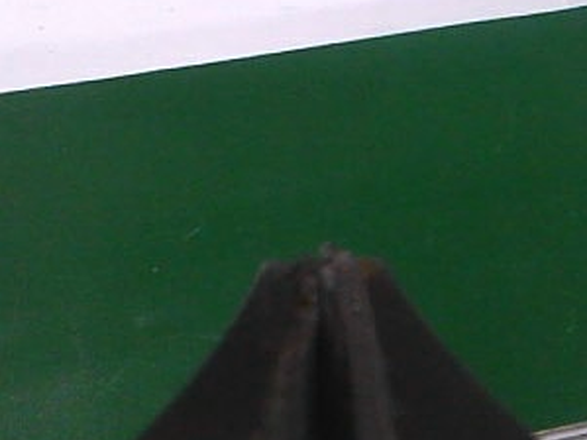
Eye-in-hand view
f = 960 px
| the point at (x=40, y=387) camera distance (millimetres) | 294 |
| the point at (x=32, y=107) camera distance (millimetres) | 339 |
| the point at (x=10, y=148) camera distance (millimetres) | 331 |
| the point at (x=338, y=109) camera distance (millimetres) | 343 |
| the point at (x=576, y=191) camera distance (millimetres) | 329 |
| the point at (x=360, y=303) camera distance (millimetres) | 99 |
